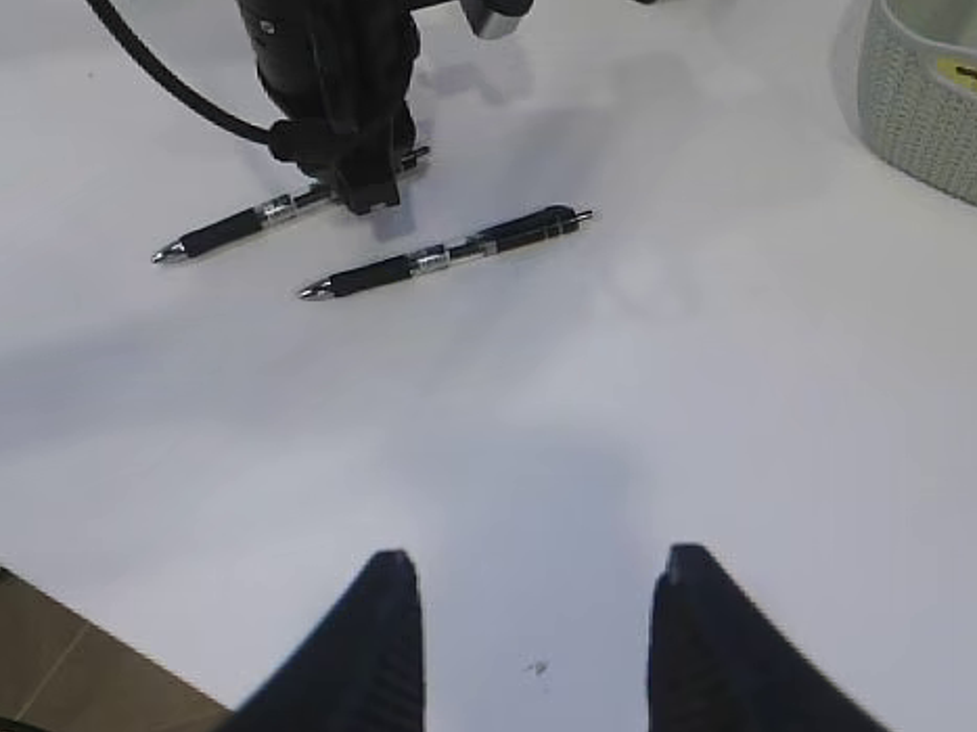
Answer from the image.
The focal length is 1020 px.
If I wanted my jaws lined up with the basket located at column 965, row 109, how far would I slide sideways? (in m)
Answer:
0.197 m right
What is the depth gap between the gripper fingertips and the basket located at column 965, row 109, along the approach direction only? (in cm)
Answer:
35.2 cm
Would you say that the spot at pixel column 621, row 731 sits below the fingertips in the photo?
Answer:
yes
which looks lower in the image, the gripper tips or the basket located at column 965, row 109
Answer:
the gripper tips
